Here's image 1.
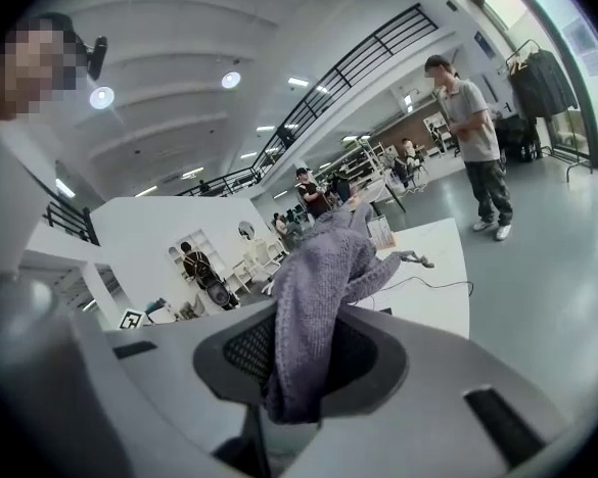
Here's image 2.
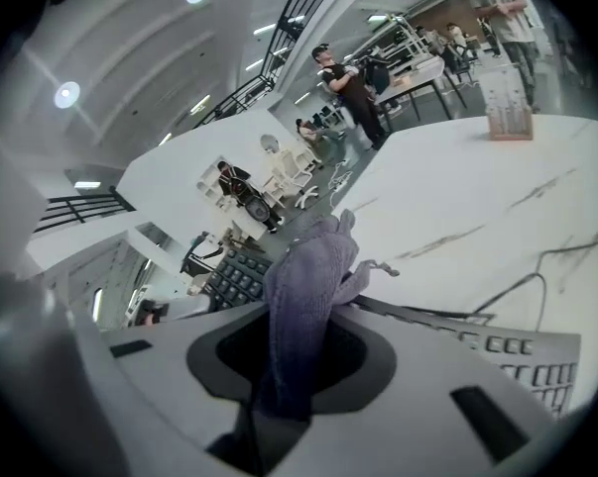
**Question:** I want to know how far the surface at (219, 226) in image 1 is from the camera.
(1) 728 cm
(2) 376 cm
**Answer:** (2) 376 cm

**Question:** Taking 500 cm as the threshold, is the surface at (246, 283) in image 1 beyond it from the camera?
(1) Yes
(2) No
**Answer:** (2) No

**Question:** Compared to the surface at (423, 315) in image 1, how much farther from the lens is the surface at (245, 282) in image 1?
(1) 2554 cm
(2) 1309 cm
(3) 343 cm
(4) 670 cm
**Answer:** (3) 343 cm

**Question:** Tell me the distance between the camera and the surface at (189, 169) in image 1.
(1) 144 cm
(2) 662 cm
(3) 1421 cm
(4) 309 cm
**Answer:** (2) 662 cm

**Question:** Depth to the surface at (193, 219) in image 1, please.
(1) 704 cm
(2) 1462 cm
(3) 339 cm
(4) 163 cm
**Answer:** (3) 339 cm

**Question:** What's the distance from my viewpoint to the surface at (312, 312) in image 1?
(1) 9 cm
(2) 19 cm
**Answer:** (1) 9 cm

